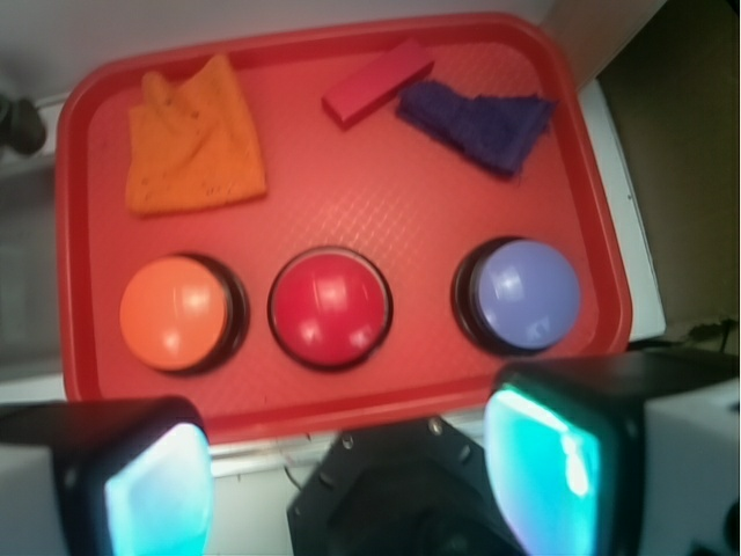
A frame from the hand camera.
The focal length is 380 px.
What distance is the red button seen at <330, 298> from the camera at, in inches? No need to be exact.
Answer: 10 in
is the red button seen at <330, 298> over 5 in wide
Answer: no
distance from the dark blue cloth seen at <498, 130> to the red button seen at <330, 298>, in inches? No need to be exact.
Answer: 7 in
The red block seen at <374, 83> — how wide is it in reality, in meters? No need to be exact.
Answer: 0.03 m
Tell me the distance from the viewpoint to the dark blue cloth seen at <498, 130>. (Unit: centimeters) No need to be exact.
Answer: 28 cm
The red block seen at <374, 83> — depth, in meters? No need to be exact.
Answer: 0.29 m
